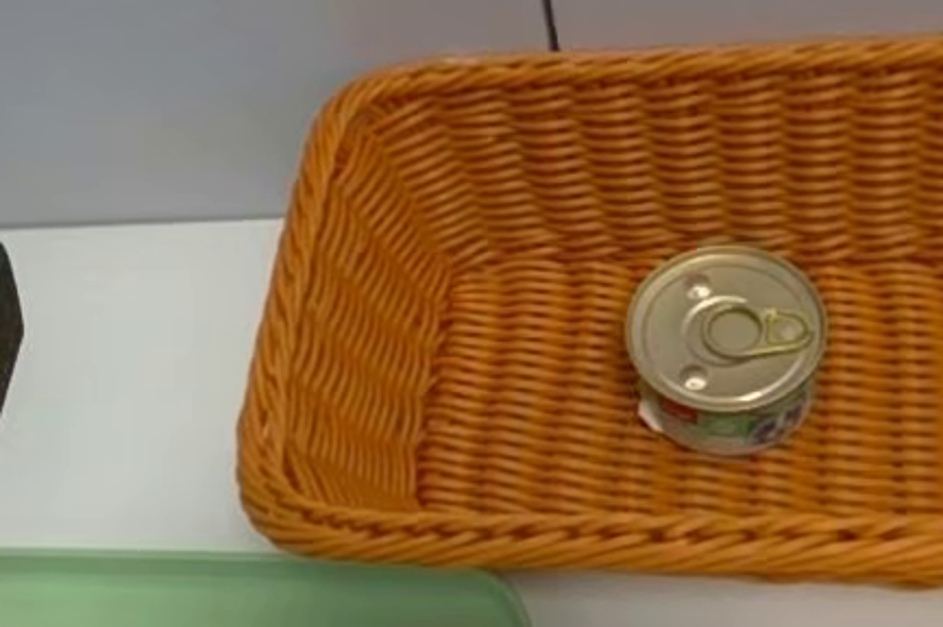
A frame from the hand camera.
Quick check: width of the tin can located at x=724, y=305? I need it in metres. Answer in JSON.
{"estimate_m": 0.063}
